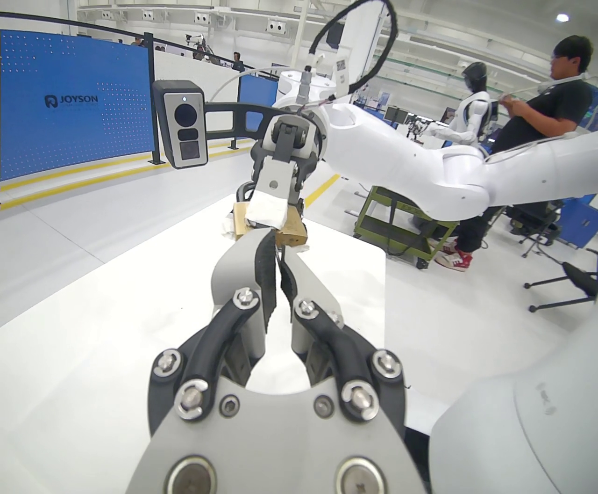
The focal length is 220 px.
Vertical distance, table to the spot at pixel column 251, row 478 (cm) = 30
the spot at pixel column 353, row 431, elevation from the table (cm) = 30
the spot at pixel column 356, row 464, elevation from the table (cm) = 30
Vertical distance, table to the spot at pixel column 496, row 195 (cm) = 31
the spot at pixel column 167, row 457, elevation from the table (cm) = 29
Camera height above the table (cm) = 37
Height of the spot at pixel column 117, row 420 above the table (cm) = 0
